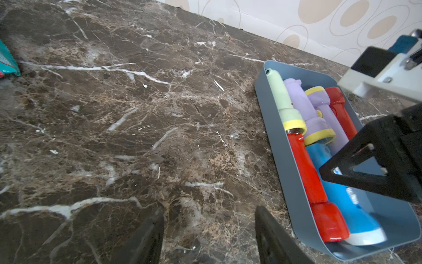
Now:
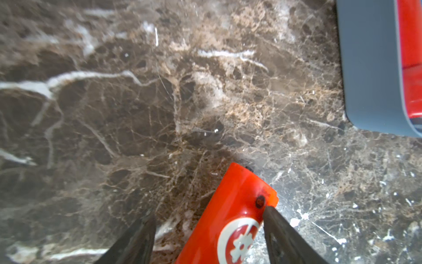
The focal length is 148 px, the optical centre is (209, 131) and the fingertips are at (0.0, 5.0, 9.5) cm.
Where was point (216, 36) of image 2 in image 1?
[198, 172]
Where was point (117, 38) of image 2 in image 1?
[132, 173]
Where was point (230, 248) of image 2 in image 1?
out of view
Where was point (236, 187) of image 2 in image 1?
out of view
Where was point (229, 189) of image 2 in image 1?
out of view
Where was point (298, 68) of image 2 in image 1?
[253, 194]
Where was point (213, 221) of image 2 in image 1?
out of view
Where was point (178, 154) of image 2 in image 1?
out of view
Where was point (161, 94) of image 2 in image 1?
[155, 213]
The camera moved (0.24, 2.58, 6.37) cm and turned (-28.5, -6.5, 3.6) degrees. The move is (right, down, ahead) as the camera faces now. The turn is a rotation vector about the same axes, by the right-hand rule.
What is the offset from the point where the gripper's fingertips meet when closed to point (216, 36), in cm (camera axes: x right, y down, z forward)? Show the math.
In image 1: (198, 172)
Lens distortion: small, but non-square pixels can throw off triangulation
Depth by eye ≈ 11.9 cm
Right of the camera ≈ 0.6 cm
Down from the camera ≈ -7.2 cm
From the fingertips = (right, down, depth) - fingertips = (0.6, -7.2, 11.9) - (0.0, 5.0, 9.5) = (0.6, -12.2, 2.4) cm
Would closing now pinch that exact spot? no
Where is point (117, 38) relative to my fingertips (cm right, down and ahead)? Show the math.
In image 1: (132, 173)
Lens distortion: small, but non-square pixels can throw off triangulation
Depth by eye ≈ 10.6 cm
Right of the camera ≈ -6.6 cm
Down from the camera ≈ -6.3 cm
From the fingertips = (right, down, depth) - fingertips = (-6.6, -6.3, 10.6) - (0.0, 5.0, 9.5) = (-6.6, -11.3, 1.1) cm
Would closing now pinch that exact spot? no
